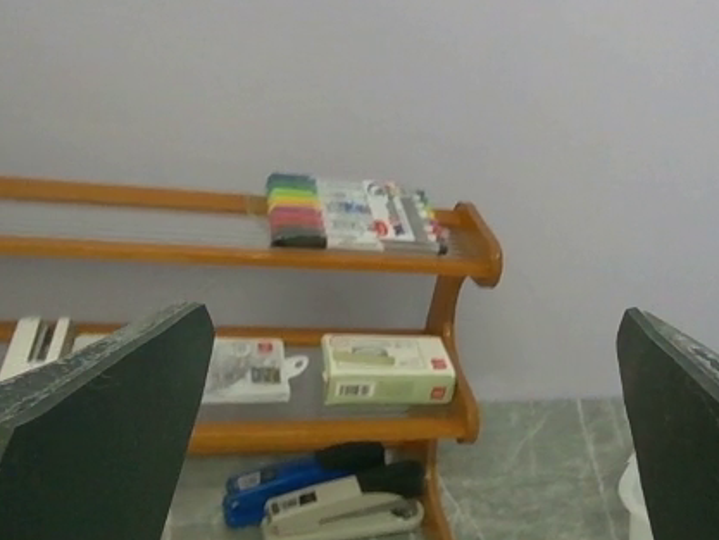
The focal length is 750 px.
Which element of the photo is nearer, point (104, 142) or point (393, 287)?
point (104, 142)

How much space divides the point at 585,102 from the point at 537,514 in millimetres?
430

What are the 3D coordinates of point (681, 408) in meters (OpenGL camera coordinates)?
(0.047, -0.020, -0.105)

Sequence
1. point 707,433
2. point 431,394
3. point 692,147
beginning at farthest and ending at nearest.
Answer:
point 692,147 > point 431,394 > point 707,433

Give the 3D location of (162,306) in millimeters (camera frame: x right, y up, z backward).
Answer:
(-197, -36, -789)

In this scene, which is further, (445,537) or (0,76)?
(445,537)

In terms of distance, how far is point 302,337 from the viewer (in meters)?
0.70

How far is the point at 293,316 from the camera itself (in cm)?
82.3

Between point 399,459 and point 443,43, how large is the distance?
1.316 feet

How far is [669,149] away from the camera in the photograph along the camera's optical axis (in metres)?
0.79

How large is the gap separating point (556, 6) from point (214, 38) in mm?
317

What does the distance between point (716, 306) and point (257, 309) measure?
0.58 m

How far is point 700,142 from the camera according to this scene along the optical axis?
31.05 inches

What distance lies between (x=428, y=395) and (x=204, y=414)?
0.610ft

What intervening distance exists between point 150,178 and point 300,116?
0.485 ft

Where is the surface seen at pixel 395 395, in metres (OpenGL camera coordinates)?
(0.033, -0.107, -0.644)

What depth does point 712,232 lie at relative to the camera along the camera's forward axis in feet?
2.81

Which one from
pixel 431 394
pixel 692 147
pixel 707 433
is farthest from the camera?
pixel 692 147

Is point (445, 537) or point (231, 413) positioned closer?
point (231, 413)

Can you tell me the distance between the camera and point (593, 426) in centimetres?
90.3

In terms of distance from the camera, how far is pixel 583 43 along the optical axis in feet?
2.32

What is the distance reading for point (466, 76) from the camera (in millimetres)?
704

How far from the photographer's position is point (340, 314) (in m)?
0.83
